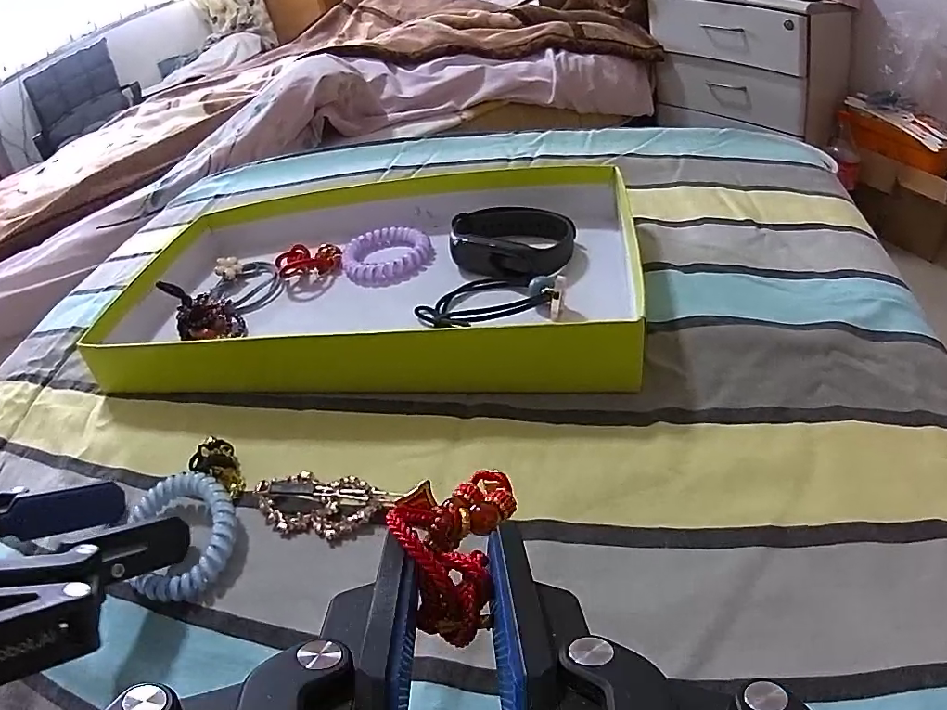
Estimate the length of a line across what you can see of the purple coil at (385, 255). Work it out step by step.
Real size ≈ 5.0 cm
Opposite edges: (342, 267), (431, 244)
Size in the image = √((431 − 342)² + (267 − 244)²) = 92 px
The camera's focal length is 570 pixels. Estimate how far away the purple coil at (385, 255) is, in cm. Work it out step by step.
Depth = focal length × real size ÷ size in the image = 570 × 5.0 ÷ 92 = 31.0 cm
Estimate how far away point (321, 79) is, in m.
0.788
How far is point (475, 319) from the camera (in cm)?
24.3
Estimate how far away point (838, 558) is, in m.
0.144
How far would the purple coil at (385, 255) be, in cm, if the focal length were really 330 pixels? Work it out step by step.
Depth = focal length × real size ÷ size in the image = 330 × 5.0 ÷ 92 = 17.9 cm
